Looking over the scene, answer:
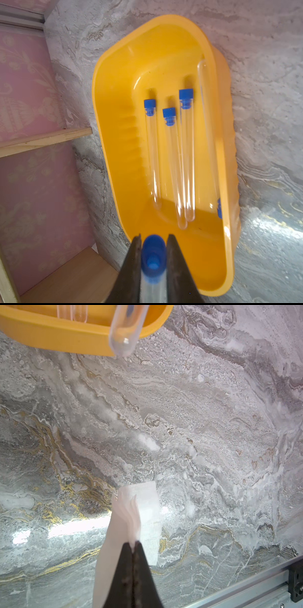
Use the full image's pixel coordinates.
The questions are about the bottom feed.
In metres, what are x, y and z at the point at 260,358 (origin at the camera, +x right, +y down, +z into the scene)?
(0.173, -0.149, 0.294)

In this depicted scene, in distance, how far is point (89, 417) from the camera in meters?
0.179

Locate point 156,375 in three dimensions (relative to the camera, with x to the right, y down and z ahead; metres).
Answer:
(0.005, -0.095, 0.212)

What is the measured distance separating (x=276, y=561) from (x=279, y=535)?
0.048m

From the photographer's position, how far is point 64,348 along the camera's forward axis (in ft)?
0.447

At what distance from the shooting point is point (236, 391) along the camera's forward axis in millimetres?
277

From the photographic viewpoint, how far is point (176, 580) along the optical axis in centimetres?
25.1

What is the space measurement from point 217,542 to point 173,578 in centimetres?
8.8

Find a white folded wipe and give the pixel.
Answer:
(145, 510)

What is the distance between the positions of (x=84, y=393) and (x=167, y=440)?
114 mm

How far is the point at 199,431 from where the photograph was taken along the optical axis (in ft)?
0.818

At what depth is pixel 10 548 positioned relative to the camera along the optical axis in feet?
0.505

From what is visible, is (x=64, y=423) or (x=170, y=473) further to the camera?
(x=170, y=473)

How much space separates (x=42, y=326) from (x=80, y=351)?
0.043 metres

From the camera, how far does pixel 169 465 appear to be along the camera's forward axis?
23.1cm

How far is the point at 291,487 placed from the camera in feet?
1.186

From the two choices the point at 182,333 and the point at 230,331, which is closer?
the point at 182,333

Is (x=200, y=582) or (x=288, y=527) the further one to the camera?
(x=288, y=527)
